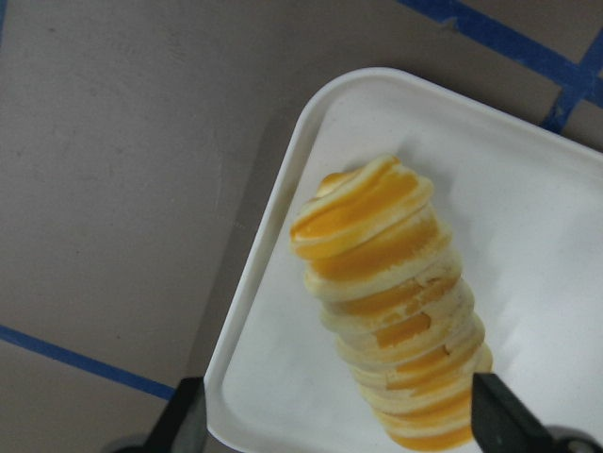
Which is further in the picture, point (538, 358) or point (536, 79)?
point (538, 358)

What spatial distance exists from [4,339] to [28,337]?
0.59 inches

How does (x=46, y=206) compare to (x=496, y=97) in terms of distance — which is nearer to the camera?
(x=496, y=97)

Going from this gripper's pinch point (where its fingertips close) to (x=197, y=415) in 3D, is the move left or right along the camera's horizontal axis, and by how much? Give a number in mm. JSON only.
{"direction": "left", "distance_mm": 45}

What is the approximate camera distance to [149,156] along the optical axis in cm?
20.4

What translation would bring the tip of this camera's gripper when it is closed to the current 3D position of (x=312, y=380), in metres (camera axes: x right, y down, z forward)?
(-0.007, 0.028, 0.086)

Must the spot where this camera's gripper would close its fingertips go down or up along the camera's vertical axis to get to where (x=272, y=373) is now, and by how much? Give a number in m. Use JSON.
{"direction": "down", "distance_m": 0.024}

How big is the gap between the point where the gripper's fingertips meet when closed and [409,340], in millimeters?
41

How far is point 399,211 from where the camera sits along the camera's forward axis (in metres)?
0.17

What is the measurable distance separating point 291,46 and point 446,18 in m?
0.06

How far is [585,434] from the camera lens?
25.6cm

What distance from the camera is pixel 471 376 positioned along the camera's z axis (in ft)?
0.63

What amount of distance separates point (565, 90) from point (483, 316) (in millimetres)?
115

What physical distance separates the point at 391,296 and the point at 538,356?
0.12m

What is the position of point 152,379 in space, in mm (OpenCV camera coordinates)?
(-87, 88, 254)

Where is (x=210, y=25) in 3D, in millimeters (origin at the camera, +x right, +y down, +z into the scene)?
(-38, -84, 181)

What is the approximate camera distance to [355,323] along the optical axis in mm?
182

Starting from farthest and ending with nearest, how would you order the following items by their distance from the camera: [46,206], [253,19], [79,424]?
[79,424] → [46,206] → [253,19]

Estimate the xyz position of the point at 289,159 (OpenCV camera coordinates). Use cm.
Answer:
(-0.6, -3.0, 19.2)

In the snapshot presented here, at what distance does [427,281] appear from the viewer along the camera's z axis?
0.581 feet

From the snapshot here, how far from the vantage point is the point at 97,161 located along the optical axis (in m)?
0.21

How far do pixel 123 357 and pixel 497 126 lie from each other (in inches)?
8.98

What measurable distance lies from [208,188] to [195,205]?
0.01 meters

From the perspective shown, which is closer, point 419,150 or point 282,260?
point 419,150

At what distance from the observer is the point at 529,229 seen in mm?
209

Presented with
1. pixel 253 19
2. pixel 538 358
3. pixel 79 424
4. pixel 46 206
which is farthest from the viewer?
pixel 79 424

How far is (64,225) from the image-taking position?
0.22 meters
